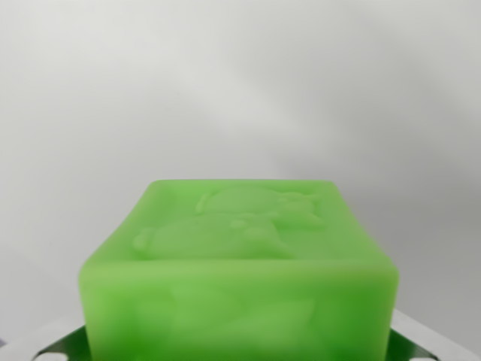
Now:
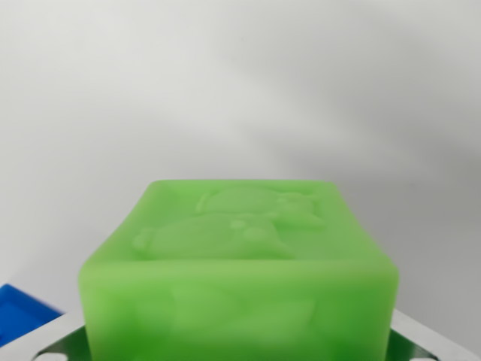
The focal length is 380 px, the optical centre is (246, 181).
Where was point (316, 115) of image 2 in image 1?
[241, 171]
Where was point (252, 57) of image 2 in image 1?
[185, 110]
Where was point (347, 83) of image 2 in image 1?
[273, 146]
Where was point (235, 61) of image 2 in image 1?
[169, 111]
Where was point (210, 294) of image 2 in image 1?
moved
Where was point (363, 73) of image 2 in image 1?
[289, 139]
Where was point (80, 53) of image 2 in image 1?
[18, 82]
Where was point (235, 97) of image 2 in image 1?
[166, 144]
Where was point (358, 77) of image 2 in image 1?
[283, 142]
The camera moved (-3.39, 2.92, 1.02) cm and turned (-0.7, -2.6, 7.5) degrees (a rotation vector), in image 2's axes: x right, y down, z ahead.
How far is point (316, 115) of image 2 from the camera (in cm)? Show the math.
Match in image 1: (241, 171)
Lens distortion: small
Corrected for the turn = (241, 171) rotated by (0.7, 2.6, -7.5) degrees = (257, 166)
Shift in x = 257 − 316 = -59 px
Pixels from centre = 257 − 246 = 11 px
Depth = (focal length × move right − pixels from centre × move ahead) / shift = (380 × (-3.39) − 11 × 1.02) / (-59) = (-1288.2 − 11.22) / (-59) = -1299.42 / (-59) = 22.0 cm
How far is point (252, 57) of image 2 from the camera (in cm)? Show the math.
Match in image 1: (185, 110)
Lens distortion: small
Corrected for the turn = (185, 110) rotated by (0.7, 2.6, -7.5) degrees = (193, 113)
Shift in x = 193 − 252 = -59 px
Pixels from centre = 193 − 246 = -53 px
Depth = (focal length × move right − pixels from centre × move ahead) / shift = (380 × (-3.39) − (-53) × 1.02) / (-59) = (-1288.2 − (-54.06)) / (-59) = -1234.14 / (-59) = 20.9 cm
